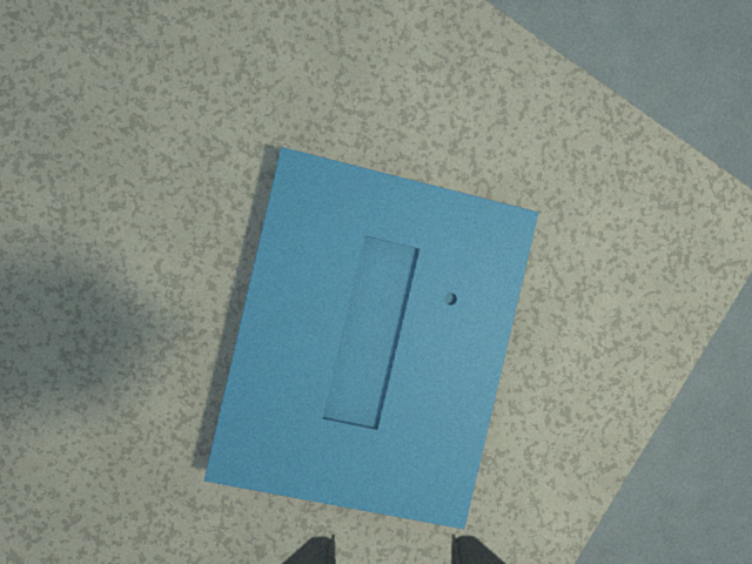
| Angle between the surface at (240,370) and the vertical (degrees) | 90 |
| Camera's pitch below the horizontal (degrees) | 87 |
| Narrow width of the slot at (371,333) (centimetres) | 4 |
